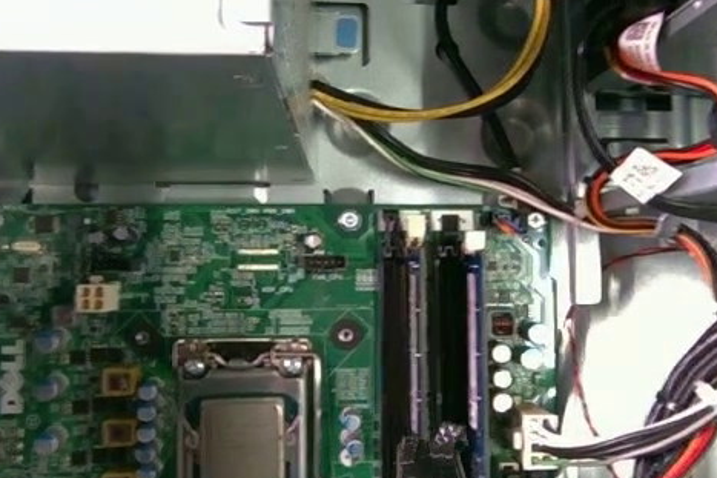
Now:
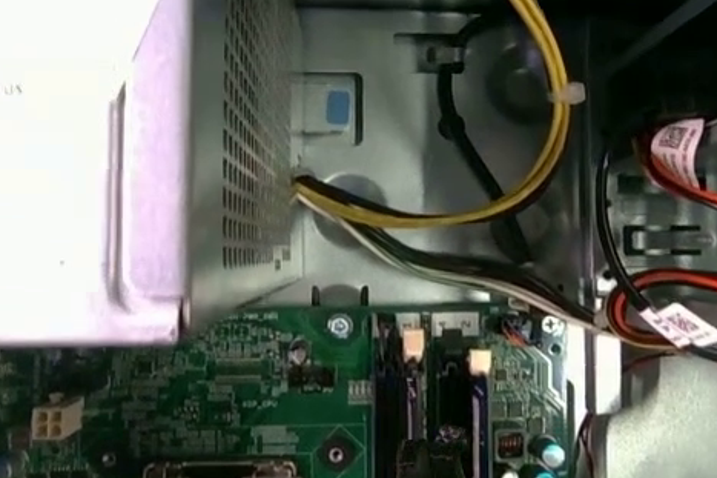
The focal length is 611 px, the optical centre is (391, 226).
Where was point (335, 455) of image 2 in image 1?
[345, 335]
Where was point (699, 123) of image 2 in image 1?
[659, 17]
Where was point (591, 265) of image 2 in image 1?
[572, 171]
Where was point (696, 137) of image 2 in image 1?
[656, 28]
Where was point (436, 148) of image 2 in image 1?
[433, 70]
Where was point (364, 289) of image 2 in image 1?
[370, 192]
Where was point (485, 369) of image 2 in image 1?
[479, 248]
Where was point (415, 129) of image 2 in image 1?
[414, 54]
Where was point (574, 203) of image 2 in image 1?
[557, 116]
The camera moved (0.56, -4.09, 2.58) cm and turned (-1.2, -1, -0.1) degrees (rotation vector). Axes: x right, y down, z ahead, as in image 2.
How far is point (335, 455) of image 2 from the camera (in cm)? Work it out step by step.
Same point in image 1: (345, 335)
Lens distortion: small
Without the rotation = (345, 335) rotated by (1.2, 1, 0.1) degrees = (356, 322)
Shift in y = 322 - 455 = -133 px
Pixels from centre = 322 - 226 = 96 px
Depth = (focal length * move down - pixels from centre * move ahead) / shift = (611 * (-4.09) - 96 * 2.58) / (-133) = (-2498.99 - 247.68) / (-133) = -2746.67 / (-133) = 20.7 cm
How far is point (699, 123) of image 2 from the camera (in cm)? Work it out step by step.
Same point in image 1: (659, 17)
Lens distortion: small
Without the rotation = (659, 17) rotated by (1.2, 1, 0.1) degrees = (674, 1)
Shift in y = 1 - 123 = -122 px
Pixels from centre = 1 - 226 = -225 px
Depth = (focal length * move down - pixels from centre * move ahead) / shift = (611 * (-4.09) - (-225) * 2.58) / (-122) = (-2498.99 - (-580.5)) / (-122) = -1918.49 / (-122) = 15.7 cm
